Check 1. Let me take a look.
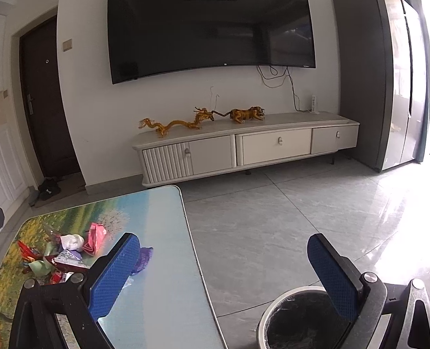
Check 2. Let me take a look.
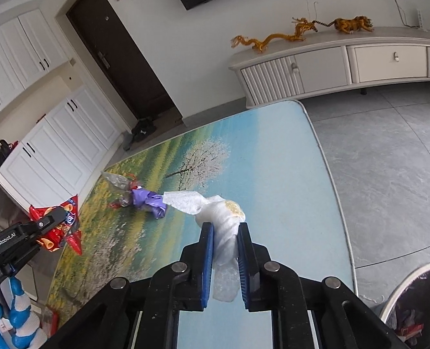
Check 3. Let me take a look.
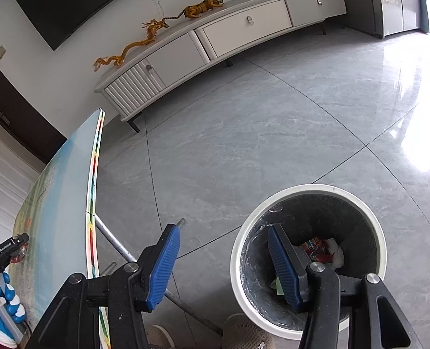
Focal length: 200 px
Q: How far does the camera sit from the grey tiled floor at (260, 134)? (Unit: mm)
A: 777
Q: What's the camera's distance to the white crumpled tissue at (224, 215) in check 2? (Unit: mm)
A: 124
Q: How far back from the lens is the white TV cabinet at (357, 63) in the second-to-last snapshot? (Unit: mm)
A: 725
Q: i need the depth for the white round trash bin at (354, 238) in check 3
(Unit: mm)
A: 290
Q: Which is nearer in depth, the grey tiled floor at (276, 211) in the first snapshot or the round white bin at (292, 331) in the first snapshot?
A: round white bin
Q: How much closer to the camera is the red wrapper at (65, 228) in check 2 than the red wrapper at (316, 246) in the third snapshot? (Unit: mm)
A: 184
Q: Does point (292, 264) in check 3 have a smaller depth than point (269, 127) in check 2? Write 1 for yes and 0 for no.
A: 1
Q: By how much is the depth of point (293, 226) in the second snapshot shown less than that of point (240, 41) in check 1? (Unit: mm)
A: 998
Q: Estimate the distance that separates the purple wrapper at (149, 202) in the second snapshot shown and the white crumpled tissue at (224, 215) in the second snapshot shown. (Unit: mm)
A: 176
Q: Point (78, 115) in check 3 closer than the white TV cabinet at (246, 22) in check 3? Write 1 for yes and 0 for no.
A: 0
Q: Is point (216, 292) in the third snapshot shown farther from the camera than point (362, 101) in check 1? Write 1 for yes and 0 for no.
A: 0
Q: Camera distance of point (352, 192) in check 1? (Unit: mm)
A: 1158
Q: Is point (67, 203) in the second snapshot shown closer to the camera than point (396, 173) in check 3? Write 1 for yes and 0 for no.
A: 1
